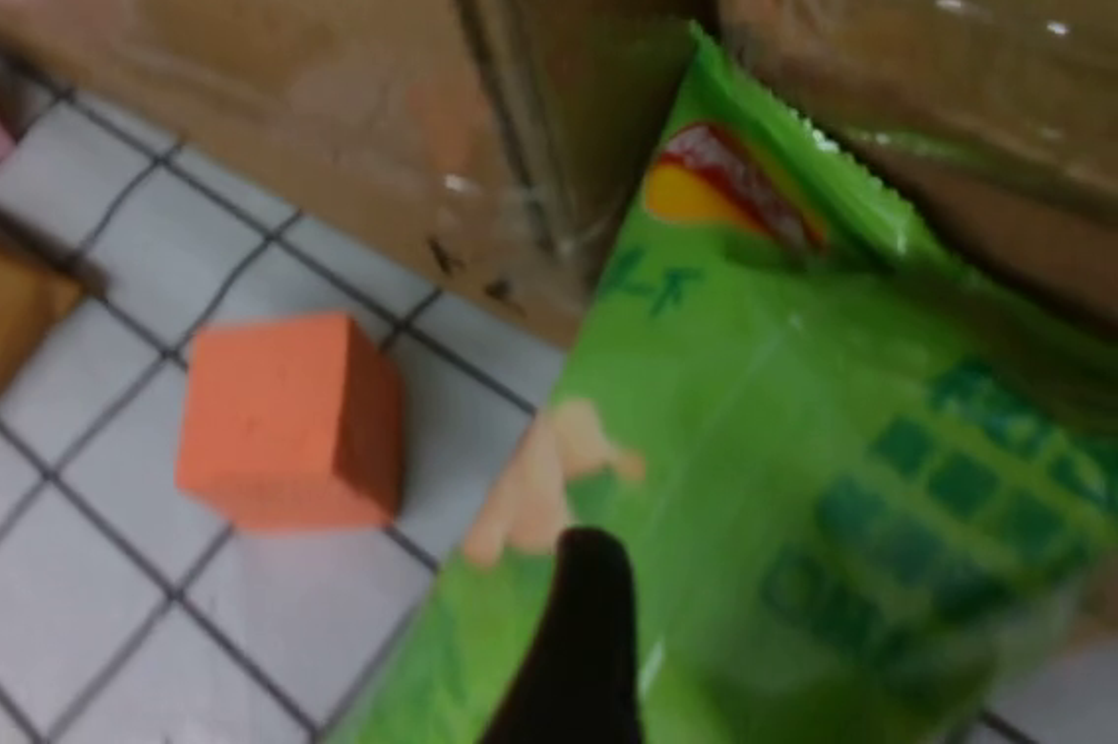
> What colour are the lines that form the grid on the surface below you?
The grid lines are black.
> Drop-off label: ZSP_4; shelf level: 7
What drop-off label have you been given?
ZSP_4
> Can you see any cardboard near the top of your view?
Yes, there is brown cardboard along the top.
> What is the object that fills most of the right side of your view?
A shiny plastic packet
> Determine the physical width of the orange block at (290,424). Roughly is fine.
About 2 inches
